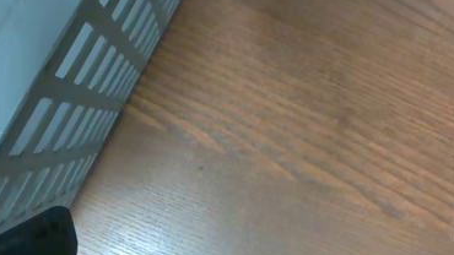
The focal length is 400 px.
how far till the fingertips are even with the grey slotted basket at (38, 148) 3.3 in
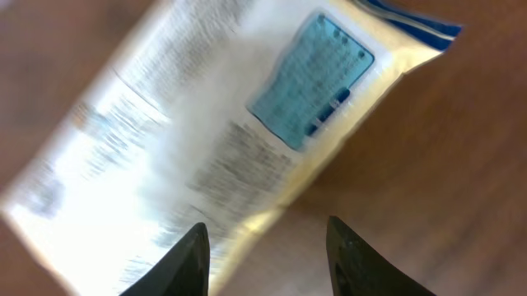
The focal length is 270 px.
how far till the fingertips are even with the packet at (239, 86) 3.7 in
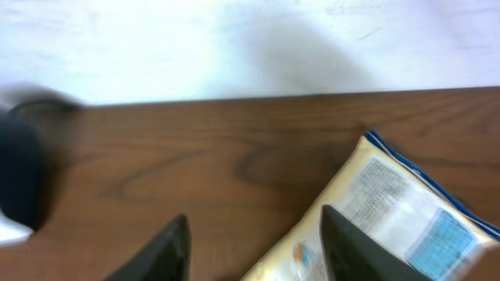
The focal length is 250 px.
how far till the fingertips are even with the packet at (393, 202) 5.2 in
